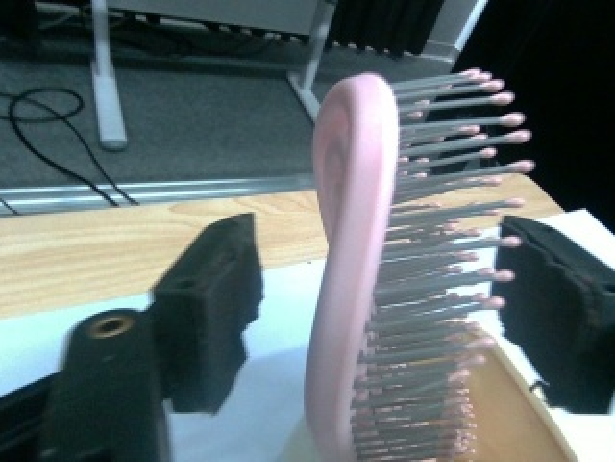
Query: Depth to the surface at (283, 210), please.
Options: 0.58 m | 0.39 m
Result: 0.39 m
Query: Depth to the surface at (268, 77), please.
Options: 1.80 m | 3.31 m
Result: 1.80 m
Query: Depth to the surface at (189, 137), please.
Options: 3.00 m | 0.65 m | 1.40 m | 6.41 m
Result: 1.40 m
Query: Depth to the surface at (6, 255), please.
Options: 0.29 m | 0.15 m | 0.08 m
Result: 0.29 m
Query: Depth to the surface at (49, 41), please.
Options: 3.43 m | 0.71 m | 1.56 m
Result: 1.56 m
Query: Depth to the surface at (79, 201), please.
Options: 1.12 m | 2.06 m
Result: 1.12 m
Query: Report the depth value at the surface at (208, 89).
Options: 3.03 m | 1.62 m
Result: 1.62 m
